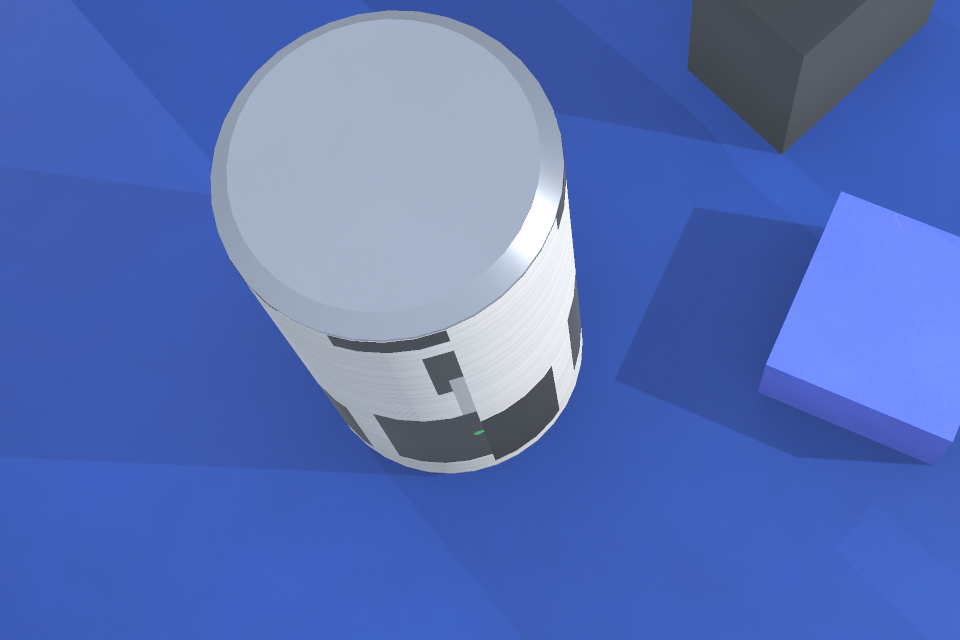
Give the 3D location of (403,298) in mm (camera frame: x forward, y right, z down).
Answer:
(277, -14, -4)

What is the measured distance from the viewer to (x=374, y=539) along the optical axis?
1.275 ft

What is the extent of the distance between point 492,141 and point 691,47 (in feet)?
0.452

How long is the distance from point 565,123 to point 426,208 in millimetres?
143

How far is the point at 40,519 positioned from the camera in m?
0.398

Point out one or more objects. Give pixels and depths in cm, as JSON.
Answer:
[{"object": "block", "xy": [876, 331], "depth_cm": 36.7}]

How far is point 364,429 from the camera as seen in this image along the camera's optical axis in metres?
0.364

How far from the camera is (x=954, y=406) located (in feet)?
1.182

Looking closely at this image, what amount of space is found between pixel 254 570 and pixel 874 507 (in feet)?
0.502

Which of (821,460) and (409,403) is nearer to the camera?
(409,403)

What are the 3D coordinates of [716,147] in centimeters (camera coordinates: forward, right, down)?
(41.2, 6.2, -4.5)

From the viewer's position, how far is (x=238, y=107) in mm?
294

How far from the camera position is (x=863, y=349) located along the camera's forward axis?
1.202 feet

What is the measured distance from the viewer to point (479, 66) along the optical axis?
290 millimetres

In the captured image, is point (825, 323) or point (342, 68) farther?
point (825, 323)

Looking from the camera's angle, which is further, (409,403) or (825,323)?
(825,323)

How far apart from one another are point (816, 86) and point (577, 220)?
70 millimetres

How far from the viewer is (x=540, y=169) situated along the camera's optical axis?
0.927 feet
